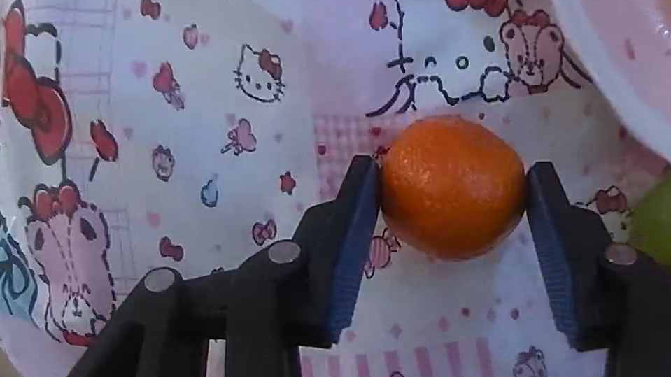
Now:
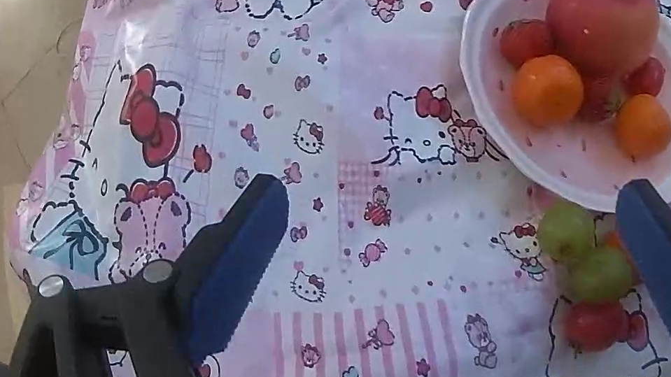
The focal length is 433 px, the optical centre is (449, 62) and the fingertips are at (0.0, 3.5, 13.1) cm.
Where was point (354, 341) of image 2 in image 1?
out of view
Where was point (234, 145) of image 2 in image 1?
[146, 107]
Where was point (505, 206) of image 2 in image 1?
[585, 159]
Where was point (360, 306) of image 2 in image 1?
[364, 350]
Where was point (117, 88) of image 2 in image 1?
[0, 40]
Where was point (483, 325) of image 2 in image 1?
[538, 361]
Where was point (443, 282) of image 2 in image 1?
[485, 309]
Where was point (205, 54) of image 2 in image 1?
out of view
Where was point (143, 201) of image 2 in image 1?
[51, 219]
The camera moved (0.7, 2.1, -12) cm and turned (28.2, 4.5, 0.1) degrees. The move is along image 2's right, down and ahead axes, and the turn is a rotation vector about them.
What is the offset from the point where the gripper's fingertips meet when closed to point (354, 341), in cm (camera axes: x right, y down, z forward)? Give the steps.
In image 1: out of view, so can't triangulate
Estimated depth ~ 16.0 cm
Right of the camera ~ -4.3 cm
Down from the camera ~ 12.4 cm
Offset = (right, down, depth) - fingertips = (-4.3, 12.4, 16.0) - (0.0, 3.5, 13.1) = (-4.3, 8.9, 2.9) cm
Between the fingers? no
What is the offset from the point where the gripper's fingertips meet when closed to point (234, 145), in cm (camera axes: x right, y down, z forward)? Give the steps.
In image 1: (146, 107)
Lens distortion: large, but it mostly cancels out here
Without the rotation = (146, 107) rotated by (-28.2, -4.5, -0.1) degrees = (19, 370)
Disparity in y = 370 - 145 = 225 px
Pixels from centre = 370 - 62 = 308 px
Depth = (focal length * move down - pixels from centre * move ahead) / disparity = (433 * 2.1 - 308 * (-12)) / 225 = (909.3 - (-3696)) / 225 = 4605.3 / 225 = 20.5 cm
Right of the camera ~ -11.3 cm
Down from the camera ~ 4.3 cm
Offset = (right, down, depth) - fingertips = (-11.3, 4.3, 20.5) - (0.0, 3.5, 13.1) = (-11.3, 0.8, 7.4) cm
Between the fingers? no
